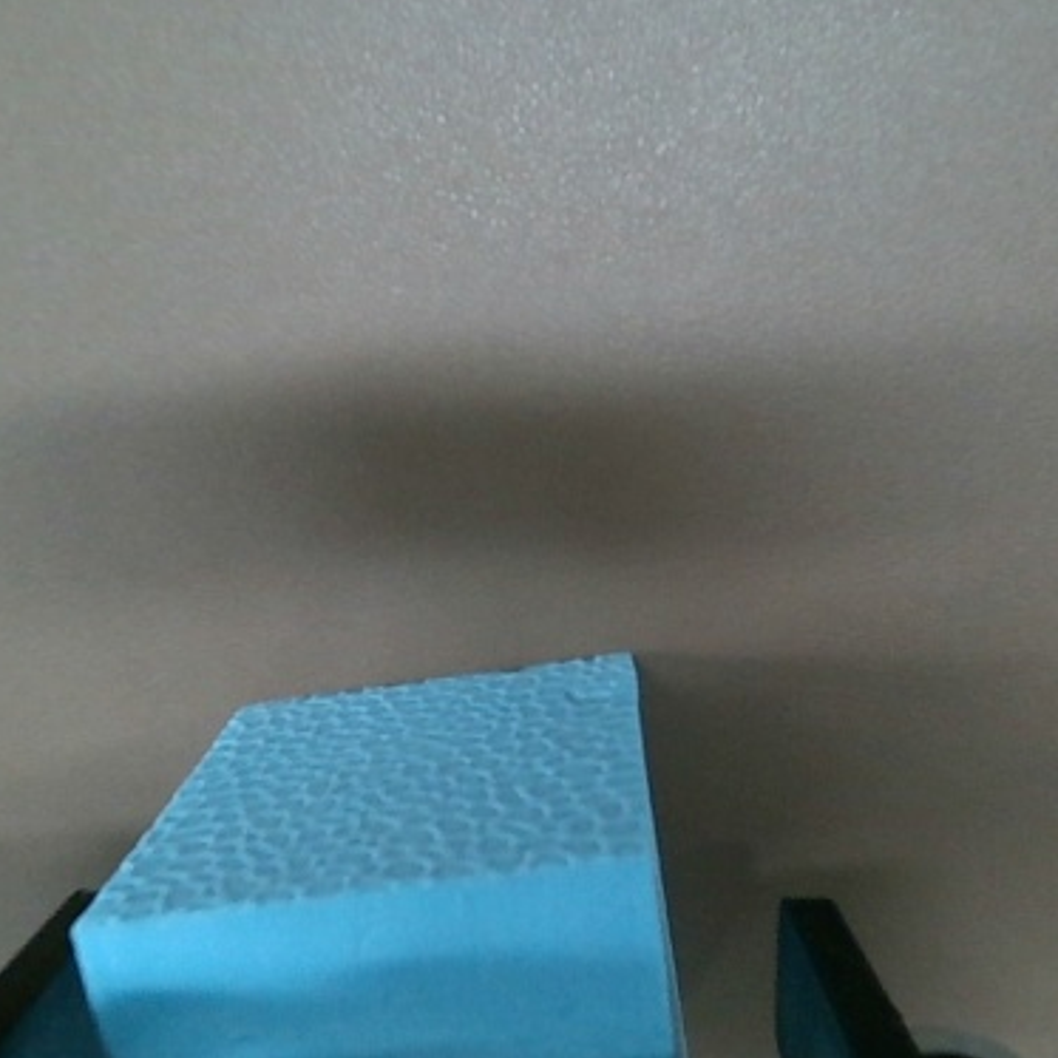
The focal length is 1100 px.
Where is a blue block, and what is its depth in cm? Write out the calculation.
Position in the image: (378, 951)
Endpoints: (85, 982), (662, 911)
Size in the image = √((662 - 85)² + (982 - 911)²) = 581 px
Actual size ≈ 6.0 cm
Distance from the camera = focal length · actual size / size in the image = 1100 · 6.0 / 581 = 11.4 cm
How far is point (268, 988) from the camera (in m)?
0.112
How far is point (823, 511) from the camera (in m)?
0.152
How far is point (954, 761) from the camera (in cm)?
16.0
